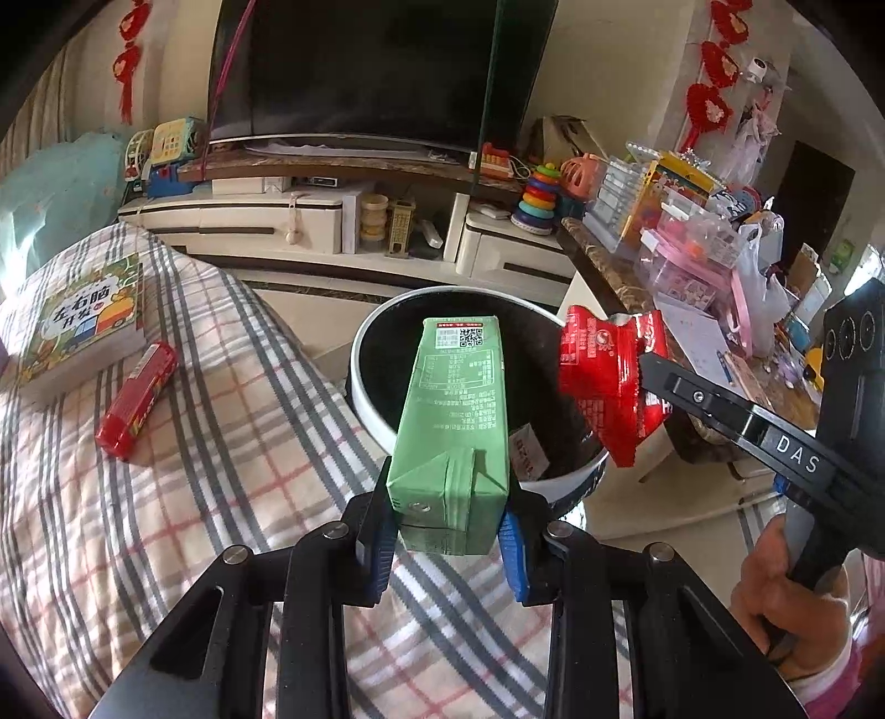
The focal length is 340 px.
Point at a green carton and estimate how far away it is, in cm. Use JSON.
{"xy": [449, 470], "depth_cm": 8.9}
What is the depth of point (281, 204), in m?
0.938
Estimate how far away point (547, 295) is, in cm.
118.5
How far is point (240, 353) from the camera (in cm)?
22.7
